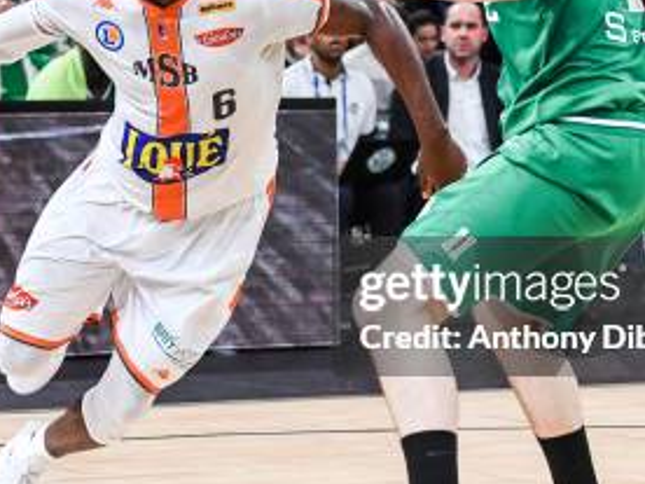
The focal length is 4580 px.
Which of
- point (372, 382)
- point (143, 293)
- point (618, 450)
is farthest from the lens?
point (372, 382)

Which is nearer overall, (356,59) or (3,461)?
(3,461)

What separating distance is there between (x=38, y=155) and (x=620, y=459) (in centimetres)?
690

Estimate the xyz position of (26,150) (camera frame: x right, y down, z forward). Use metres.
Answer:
(-1.46, -0.45, 22.62)

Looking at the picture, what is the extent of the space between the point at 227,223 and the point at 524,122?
6.98 ft

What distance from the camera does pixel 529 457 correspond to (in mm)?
16482

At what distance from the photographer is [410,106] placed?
12.3 meters

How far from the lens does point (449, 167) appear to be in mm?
12003

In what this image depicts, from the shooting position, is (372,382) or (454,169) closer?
(454,169)

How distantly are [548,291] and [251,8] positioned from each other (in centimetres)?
147

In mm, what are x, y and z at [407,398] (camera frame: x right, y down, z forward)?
(210, 385, 11285)

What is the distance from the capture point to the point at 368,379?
70.5 ft

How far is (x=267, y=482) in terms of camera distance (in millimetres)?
15231

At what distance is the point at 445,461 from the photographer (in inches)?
440

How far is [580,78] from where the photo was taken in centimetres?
1159

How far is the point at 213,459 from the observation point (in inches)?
644

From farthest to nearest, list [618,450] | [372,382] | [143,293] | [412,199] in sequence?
[412,199]
[372,382]
[618,450]
[143,293]

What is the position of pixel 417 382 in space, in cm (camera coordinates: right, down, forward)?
(23, 35, 1130)

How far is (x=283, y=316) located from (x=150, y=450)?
20.9 feet

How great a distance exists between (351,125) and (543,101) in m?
13.3

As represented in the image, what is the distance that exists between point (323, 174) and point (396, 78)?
11.0 metres

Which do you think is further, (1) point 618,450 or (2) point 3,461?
(1) point 618,450

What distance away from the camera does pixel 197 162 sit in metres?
13.4
